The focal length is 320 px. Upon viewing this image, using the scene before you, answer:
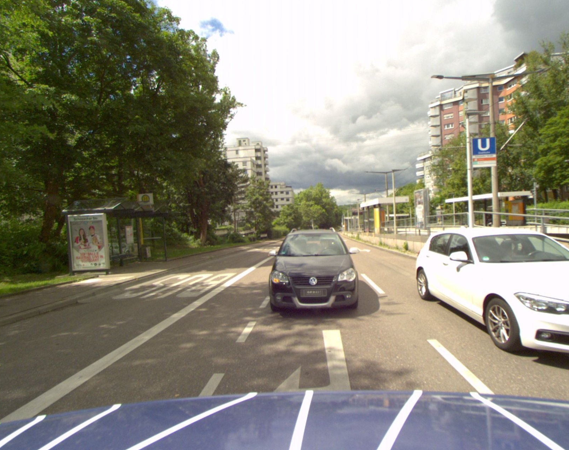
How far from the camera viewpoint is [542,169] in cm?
3883

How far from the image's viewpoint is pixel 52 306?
780 cm

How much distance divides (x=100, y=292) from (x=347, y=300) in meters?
7.09

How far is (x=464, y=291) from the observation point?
4.34m

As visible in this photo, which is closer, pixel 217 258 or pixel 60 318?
pixel 60 318

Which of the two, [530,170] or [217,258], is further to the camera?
[530,170]

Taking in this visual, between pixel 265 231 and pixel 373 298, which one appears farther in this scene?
pixel 265 231

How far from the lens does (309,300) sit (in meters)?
5.18

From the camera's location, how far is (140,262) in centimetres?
1666

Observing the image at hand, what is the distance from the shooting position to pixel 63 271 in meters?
14.8

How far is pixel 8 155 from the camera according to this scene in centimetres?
830

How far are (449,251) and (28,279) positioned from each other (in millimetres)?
15110

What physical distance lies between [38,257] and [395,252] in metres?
16.4

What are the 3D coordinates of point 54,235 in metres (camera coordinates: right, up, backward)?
(-12.27, -0.63, -18.45)

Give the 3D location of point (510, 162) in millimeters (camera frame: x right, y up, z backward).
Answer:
(32430, 8924, -43318)

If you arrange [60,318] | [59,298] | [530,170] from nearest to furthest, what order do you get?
[60,318] < [59,298] < [530,170]

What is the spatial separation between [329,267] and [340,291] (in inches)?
26.6

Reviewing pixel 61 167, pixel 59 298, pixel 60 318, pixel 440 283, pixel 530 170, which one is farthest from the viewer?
pixel 530 170

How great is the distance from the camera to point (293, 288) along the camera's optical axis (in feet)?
17.6

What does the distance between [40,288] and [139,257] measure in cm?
651

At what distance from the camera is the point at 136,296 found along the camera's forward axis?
9042mm

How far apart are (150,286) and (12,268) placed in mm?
7972

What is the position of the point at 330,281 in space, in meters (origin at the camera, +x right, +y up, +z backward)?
(0.78, -0.94, -5.21)
